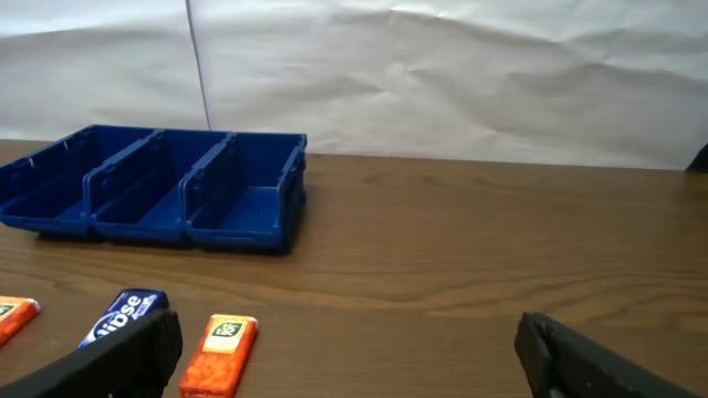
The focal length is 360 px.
Query: Before grasping, the arm should get the orange box near (221, 348) into the image centre. Should the camera yaw right or left? Return JSON.
Result: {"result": "left"}
Query: Does the blue pack near (116, 315) come after or before the image centre in a left-to-right scan? Return JSON.
Result: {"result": "before"}
